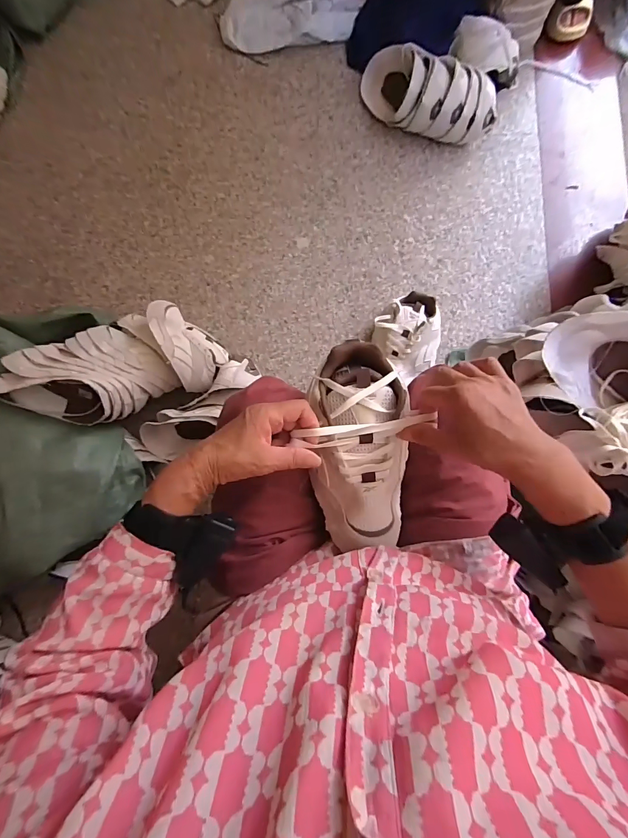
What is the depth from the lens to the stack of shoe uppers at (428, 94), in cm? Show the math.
Edge pixels: (363, 72), (497, 116)
Actual size across the line of sight ≈ 36.8 cm
Size in pixels = √((497 − 363)² + (116 − 72)²) = 141 px
Focal length ≈ 350 px
Distance from the camera = focal length × actual size / size in pixels = 350 × 36.8 / 141 = 91.3 cm
